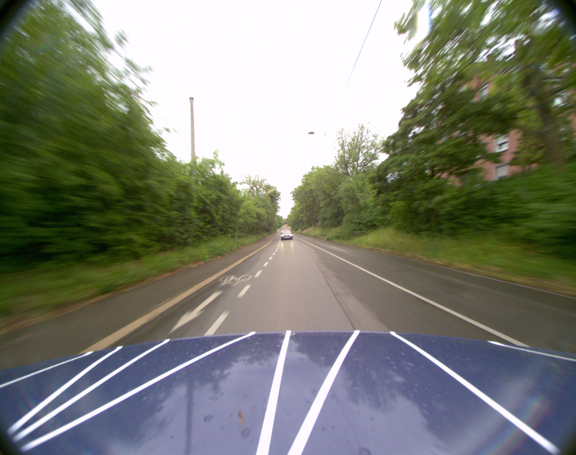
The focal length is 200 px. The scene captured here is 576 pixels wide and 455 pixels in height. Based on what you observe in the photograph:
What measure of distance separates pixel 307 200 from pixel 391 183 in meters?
39.0

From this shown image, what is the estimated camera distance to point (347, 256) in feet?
39.8

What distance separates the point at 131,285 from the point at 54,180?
9.50 ft

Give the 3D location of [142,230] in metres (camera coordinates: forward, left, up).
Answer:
(6.51, 4.71, -0.02)

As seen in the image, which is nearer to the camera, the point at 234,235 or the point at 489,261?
the point at 489,261

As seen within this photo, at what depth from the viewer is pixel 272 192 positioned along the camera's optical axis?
169ft

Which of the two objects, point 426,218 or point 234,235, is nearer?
point 426,218

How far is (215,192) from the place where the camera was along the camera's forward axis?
11.8 m

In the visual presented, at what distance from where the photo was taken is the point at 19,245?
3906 mm

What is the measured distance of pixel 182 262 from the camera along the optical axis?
8.20m

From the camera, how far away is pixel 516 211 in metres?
7.09

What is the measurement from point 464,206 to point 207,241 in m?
13.2

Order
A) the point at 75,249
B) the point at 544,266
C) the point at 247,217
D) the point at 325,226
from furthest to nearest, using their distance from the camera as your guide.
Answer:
the point at 325,226
the point at 247,217
the point at 544,266
the point at 75,249

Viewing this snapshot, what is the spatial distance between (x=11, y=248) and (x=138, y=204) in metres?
2.64

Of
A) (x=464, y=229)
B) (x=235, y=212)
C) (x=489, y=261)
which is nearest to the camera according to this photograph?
(x=489, y=261)

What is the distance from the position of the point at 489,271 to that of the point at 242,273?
849cm

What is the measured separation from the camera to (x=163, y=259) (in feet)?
25.1

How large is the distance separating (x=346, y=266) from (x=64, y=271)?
29.0 feet

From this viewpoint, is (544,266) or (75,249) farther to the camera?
(544,266)

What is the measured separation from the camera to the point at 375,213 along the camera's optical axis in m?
19.2

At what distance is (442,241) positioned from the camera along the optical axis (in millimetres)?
10364

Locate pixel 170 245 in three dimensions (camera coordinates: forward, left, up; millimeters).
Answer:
(9020, 5303, -703)

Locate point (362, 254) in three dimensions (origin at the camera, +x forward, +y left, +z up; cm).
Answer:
(1371, -498, -165)
